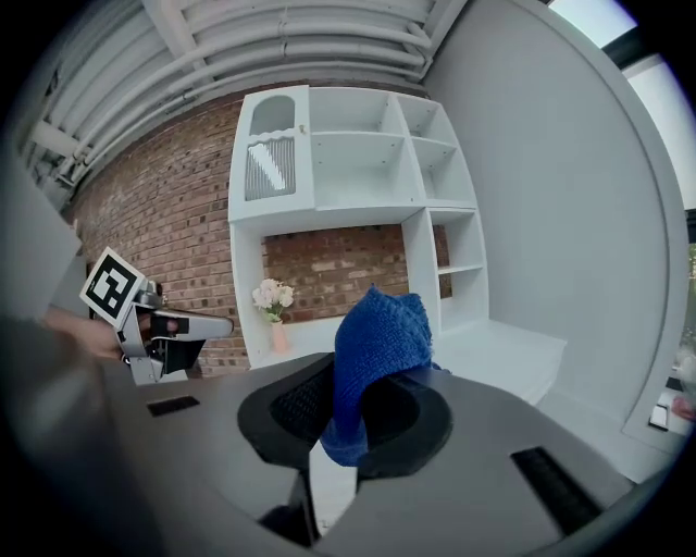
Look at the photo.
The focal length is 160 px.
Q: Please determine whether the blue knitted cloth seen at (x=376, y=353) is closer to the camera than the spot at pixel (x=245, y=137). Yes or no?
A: Yes.
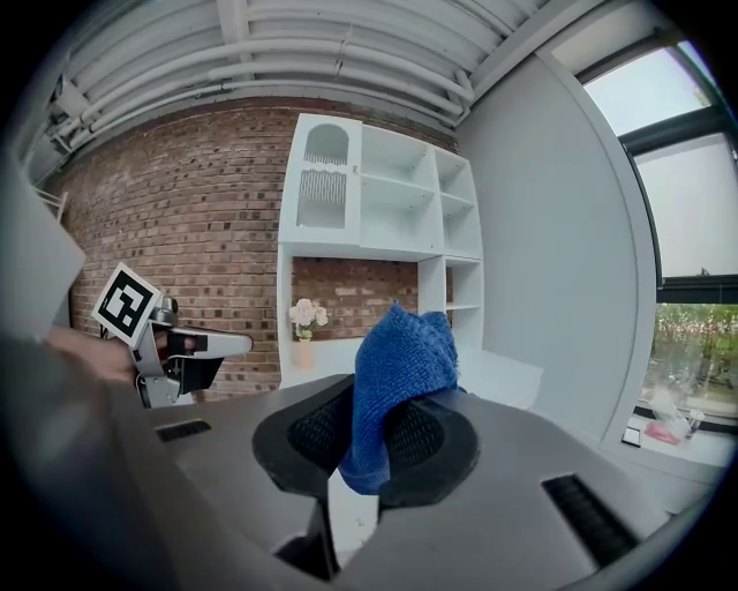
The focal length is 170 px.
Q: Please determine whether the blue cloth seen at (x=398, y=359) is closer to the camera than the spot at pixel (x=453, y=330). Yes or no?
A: Yes.
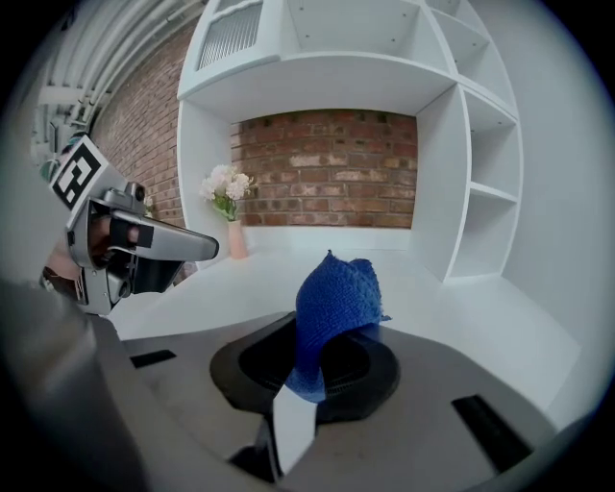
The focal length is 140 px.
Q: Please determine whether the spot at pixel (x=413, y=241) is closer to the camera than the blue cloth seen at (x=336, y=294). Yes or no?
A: No.
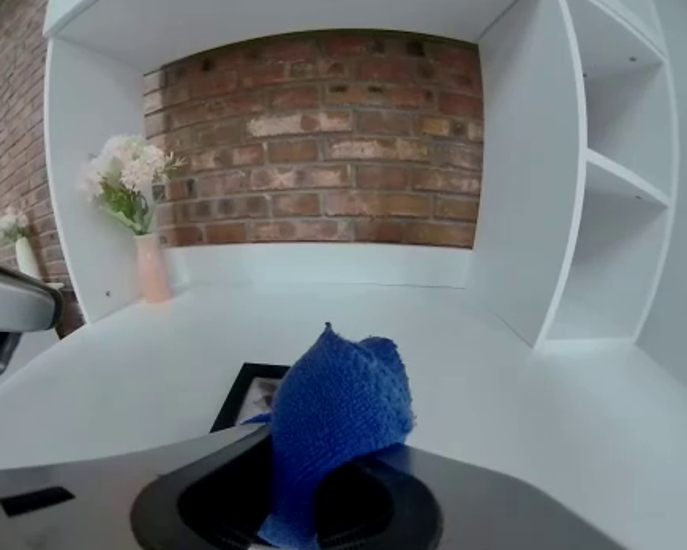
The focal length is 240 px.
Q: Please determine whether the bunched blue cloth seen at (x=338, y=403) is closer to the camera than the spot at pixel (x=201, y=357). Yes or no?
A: Yes.
